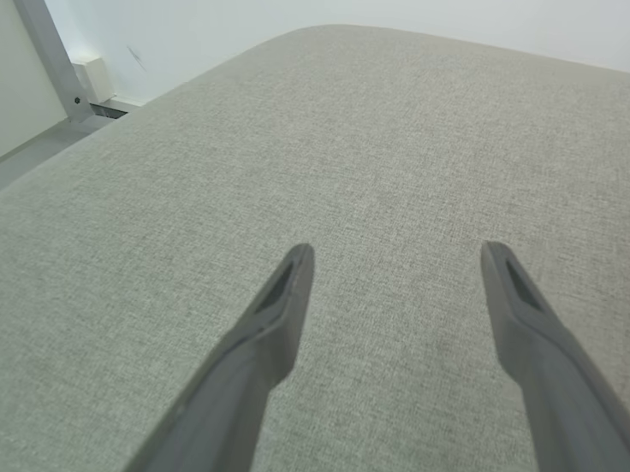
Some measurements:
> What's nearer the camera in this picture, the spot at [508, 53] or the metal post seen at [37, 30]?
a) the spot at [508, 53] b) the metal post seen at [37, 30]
a
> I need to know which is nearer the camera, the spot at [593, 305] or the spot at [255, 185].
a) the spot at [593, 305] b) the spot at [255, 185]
a
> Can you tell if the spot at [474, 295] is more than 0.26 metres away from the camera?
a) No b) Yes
a
